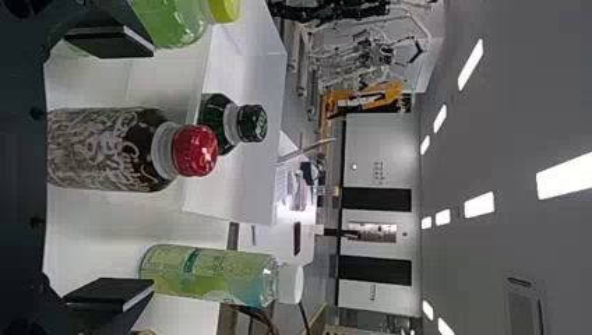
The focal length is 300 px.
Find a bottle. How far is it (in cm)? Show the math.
Position in the image: (120, 150)
Edges: (131, 108), (131, 190)
Apparent size = 190 - 108 = 82 px
True size ≈ 6.1 cm
Distance = focal length × true size / apparent size = 300 × 6.1 / 82 = 22.3 cm
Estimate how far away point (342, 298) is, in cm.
1004.8
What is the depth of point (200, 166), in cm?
22.4
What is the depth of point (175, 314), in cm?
41.8
